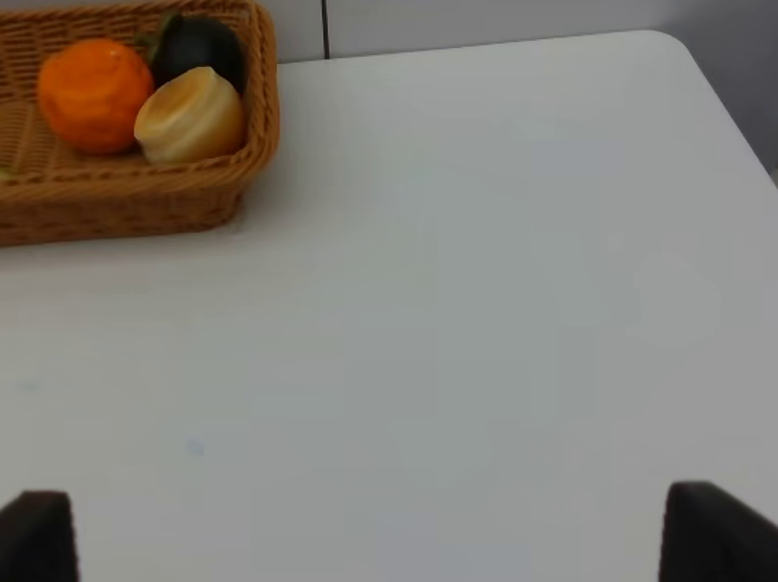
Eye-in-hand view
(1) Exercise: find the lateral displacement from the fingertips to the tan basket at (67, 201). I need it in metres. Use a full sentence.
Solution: Relative to the jaws, the side-to-side position of the tan basket at (67, 201) is 0.153 m left.
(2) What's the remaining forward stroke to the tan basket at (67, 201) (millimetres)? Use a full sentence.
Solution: The tan basket at (67, 201) lies ahead of the gripper tips, along the gripper axis, by 369 mm.
